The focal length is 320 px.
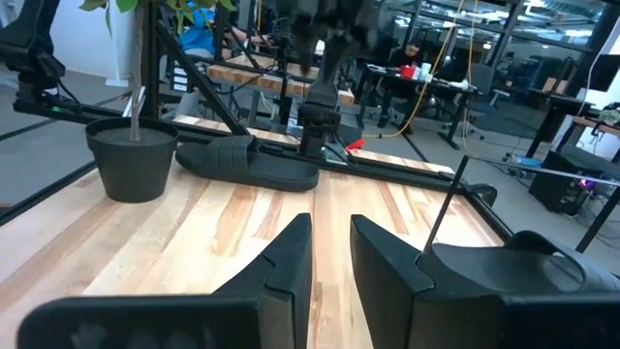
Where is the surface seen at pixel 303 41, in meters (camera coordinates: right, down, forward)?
(-0.006, -0.194, 0.467)

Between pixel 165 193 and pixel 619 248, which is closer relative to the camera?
pixel 165 193

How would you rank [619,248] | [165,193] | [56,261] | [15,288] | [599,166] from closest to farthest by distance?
[15,288] < [56,261] < [165,193] < [619,248] < [599,166]

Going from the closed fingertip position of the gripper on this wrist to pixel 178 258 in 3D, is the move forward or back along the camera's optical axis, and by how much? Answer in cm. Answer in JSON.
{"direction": "forward", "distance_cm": 26.7}

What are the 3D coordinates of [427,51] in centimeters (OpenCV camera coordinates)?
(164.7, -165.2, 431.4)

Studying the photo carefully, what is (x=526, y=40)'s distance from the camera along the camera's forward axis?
4184 mm

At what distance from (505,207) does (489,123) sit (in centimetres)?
225.7

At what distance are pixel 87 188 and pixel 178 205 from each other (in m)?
0.138

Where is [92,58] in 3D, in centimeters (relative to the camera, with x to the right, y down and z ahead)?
(-251.6, -132.5, 365.1)

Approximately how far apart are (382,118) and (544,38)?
2373 mm

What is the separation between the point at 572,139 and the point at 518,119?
1.239m

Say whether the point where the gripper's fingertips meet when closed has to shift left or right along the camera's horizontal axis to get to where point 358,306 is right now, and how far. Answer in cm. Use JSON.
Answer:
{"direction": "right", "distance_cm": 4.8}

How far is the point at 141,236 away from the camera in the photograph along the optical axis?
0.397 m

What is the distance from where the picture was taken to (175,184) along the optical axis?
52.5cm

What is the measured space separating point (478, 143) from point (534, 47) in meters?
1.425

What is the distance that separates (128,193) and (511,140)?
5.153 meters

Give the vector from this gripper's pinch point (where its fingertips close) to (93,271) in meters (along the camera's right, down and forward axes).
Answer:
(-0.239, 0.088, 0.224)

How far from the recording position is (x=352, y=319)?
34.4cm

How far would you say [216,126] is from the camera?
788 mm

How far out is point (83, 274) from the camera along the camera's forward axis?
327mm

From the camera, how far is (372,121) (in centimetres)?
450.0

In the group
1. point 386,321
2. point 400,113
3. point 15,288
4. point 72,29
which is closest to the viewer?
point 386,321

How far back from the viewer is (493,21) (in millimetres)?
4171

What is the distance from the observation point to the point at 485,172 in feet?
11.886

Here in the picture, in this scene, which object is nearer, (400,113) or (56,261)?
(56,261)

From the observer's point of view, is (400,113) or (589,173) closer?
(589,173)

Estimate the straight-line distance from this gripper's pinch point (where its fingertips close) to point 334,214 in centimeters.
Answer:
43.4
